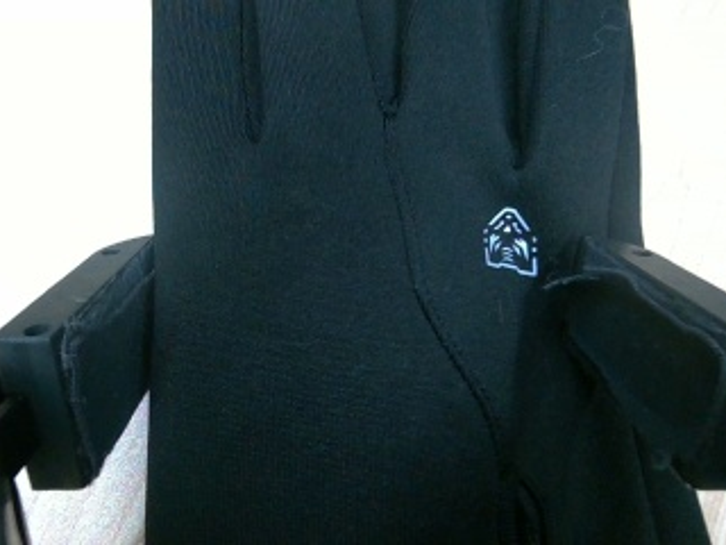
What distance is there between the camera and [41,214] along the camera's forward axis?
0.106 meters

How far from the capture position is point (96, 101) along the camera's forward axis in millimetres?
114

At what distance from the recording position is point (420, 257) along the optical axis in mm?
96

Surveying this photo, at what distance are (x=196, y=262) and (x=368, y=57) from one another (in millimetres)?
54

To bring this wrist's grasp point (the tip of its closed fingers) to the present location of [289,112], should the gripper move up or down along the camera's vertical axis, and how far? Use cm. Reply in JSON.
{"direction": "up", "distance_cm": 3.4}

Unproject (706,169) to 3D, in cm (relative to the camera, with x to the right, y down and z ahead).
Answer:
(8.6, -2.6, 12.8)

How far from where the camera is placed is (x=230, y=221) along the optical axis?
93mm

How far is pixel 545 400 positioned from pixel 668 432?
0.076 feet

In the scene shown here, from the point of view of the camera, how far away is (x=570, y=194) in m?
0.102

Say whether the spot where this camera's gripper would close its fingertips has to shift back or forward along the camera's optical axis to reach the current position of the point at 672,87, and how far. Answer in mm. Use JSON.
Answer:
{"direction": "forward", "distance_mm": 22}

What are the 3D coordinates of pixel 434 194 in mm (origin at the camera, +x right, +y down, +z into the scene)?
(14, -16, 99)

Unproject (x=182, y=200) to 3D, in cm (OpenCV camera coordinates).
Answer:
(-3.5, -1.4, 9.3)

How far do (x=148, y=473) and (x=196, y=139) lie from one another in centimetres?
6.3

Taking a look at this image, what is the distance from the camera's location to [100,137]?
112mm

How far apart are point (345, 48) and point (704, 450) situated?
3.61 inches

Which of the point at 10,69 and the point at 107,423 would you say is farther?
the point at 10,69

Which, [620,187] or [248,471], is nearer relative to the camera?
[248,471]

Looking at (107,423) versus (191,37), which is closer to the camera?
(107,423)

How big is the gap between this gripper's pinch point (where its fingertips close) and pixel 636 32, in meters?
0.101

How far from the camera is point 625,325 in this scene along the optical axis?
8.3 centimetres

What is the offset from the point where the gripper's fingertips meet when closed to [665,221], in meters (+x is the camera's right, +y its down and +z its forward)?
(0.070, -0.014, 0.010)

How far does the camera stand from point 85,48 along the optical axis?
0.117 meters

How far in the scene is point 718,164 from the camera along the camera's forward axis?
12.9cm

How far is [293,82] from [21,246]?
2.73 inches
